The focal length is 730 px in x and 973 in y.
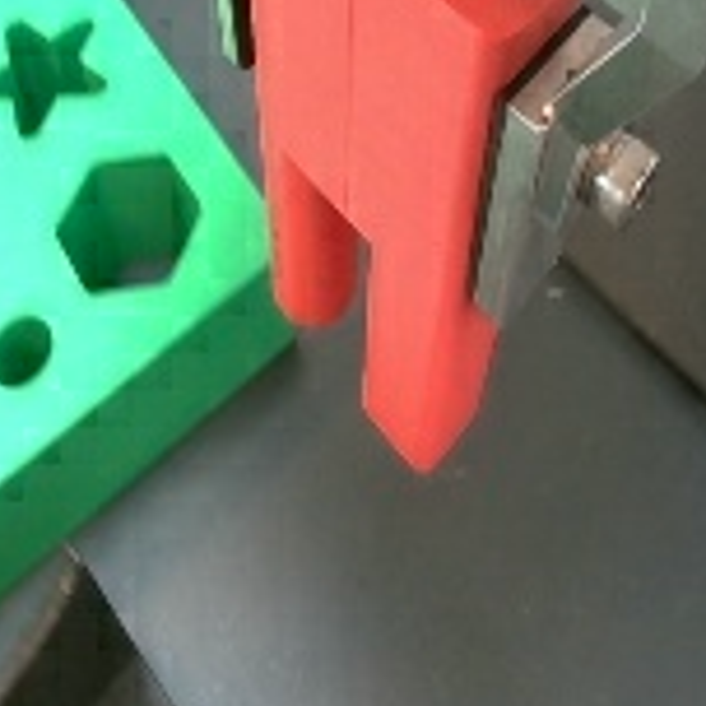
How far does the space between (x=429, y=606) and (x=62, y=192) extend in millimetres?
178

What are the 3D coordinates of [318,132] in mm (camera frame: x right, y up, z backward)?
(-7, 33, -143)

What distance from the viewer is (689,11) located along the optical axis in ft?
0.303

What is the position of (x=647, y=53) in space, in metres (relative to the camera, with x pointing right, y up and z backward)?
(0.041, 0.031, -0.099)

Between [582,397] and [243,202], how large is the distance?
15.0cm

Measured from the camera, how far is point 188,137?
11.10 inches

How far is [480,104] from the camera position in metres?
0.108

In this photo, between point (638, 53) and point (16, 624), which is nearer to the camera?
point (638, 53)

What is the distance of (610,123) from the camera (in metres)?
0.105

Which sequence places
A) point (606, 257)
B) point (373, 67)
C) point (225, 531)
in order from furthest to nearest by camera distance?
point (606, 257)
point (225, 531)
point (373, 67)

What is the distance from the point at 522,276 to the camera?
128mm

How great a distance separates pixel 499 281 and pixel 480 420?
17.3 centimetres

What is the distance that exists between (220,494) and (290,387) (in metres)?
0.043

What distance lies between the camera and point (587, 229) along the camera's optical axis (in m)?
0.311

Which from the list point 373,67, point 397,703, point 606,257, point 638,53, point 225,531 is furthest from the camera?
point 606,257

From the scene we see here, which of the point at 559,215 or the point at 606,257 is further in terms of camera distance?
the point at 606,257

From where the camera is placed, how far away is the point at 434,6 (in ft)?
0.343

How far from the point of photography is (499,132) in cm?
11.1

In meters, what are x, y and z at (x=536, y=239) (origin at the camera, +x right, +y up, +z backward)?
(0.031, 0.015, -0.122)

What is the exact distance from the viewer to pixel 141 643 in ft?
0.845

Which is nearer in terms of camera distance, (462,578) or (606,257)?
(462,578)

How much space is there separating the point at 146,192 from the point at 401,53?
0.201 meters
